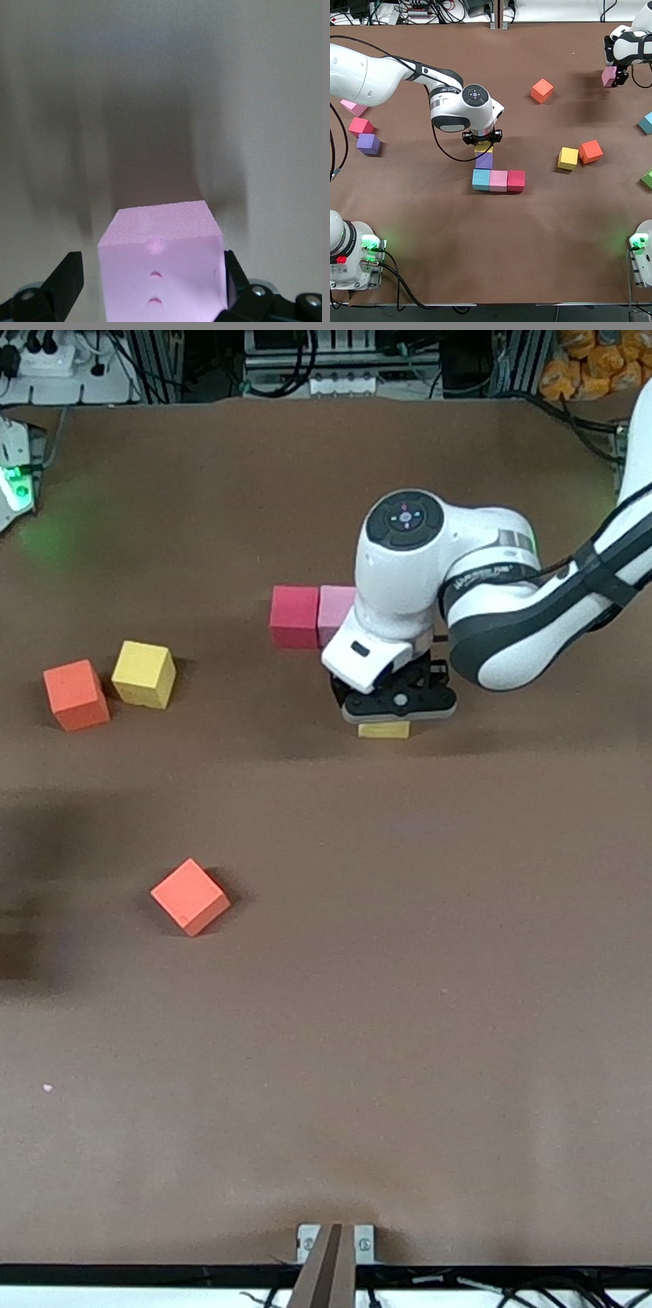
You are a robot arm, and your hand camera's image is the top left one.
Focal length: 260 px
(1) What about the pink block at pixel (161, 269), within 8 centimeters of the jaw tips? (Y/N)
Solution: Y
